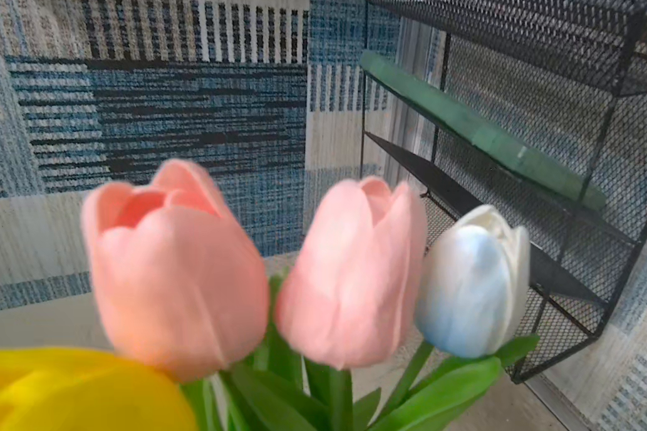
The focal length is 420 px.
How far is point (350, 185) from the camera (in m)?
0.099
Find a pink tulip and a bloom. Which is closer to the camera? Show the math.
Pink tulip: at (179, 282), depth ~ 7.8 cm
Bloom: at (471, 301), depth ~ 12.1 cm
Depths: 7.8 < 12.1
Closer to the camera: pink tulip
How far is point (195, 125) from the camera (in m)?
0.547
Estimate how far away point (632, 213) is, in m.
0.390
